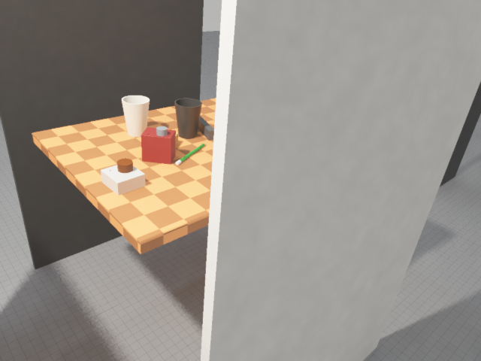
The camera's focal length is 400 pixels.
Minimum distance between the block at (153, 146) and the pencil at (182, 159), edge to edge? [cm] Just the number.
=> 1.0
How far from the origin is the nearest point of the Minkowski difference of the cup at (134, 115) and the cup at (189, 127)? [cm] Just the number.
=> 6.6
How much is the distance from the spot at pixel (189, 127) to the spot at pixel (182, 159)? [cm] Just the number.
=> 14.1
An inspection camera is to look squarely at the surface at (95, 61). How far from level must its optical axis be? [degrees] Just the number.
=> 0
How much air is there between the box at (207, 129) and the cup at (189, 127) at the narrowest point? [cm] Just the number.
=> 1.4
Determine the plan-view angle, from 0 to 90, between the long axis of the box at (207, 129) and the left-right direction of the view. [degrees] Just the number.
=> 63
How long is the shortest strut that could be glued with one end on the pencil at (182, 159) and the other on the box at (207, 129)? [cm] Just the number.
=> 2.9
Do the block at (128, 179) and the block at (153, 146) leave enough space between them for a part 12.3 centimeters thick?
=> no
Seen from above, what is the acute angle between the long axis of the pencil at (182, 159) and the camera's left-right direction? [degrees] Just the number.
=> 65
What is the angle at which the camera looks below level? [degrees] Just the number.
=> 30
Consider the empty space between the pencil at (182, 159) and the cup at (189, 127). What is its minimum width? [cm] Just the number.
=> 5.0
